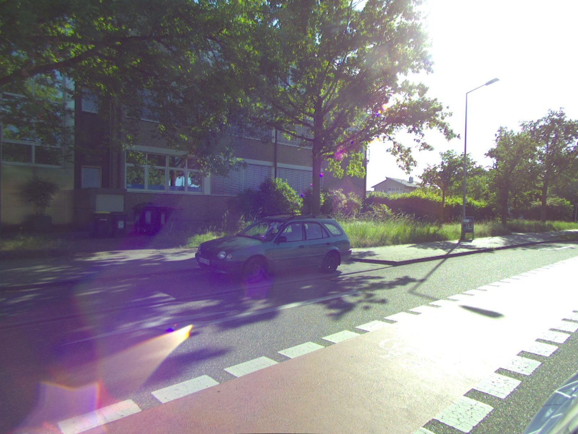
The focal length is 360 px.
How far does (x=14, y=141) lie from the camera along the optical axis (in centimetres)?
1541

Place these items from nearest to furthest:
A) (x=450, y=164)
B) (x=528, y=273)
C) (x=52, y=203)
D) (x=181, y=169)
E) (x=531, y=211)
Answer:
(x=528, y=273)
(x=52, y=203)
(x=181, y=169)
(x=450, y=164)
(x=531, y=211)

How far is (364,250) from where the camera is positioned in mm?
13011

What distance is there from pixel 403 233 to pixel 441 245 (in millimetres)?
2089

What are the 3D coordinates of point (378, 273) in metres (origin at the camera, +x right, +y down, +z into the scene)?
(2.29, 1.40, 9.26)

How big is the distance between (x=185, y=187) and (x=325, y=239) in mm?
13972

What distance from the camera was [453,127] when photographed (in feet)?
55.6

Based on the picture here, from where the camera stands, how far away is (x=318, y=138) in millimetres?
16673

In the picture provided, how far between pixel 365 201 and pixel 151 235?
873 inches

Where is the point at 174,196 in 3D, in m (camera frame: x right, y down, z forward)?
(-6.59, -1.11, 20.36)

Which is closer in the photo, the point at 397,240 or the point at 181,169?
the point at 397,240

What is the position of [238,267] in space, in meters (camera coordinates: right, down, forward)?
(-1.05, 1.02, 7.45)

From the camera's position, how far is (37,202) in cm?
1381

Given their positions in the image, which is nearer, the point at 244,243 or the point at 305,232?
the point at 244,243

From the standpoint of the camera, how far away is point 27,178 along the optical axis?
542 inches

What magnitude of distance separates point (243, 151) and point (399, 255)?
46.3ft

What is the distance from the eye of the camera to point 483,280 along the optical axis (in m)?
8.40

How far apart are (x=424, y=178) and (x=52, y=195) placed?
2239cm

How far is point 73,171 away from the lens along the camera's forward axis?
1713 cm

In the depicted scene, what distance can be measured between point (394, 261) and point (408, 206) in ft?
61.9

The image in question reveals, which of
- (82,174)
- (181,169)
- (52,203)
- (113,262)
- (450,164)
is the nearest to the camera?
(113,262)

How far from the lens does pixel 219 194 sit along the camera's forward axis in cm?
2235

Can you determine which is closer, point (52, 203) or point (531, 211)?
point (52, 203)
